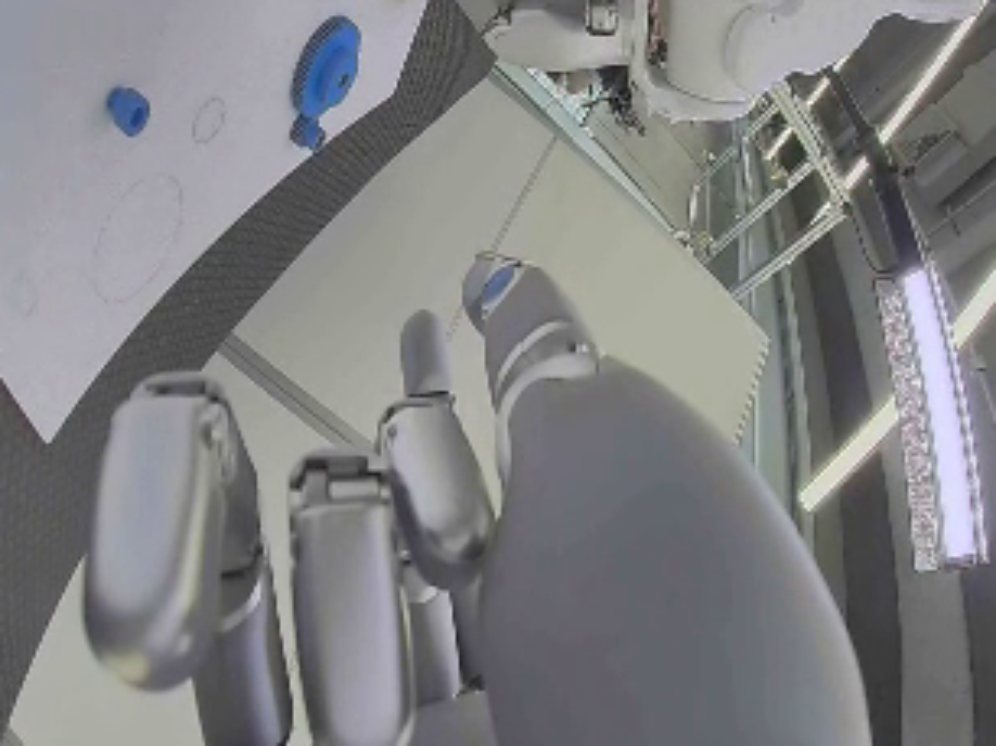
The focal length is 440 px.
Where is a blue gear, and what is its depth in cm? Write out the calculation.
Pixel: (330, 63)
Opposite edges: (309, 122), (344, 17)
Apparent span = sqrt((344 - 309)**2 + (122 - 17)**2) = 111 px
Real span ~ 6.4 cm
Depth = focal length * real span / apparent span = 440 * 6.4 / 111 = 25.4 cm
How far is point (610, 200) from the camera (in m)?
1.282
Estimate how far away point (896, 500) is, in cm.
166.4
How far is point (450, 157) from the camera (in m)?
1.113
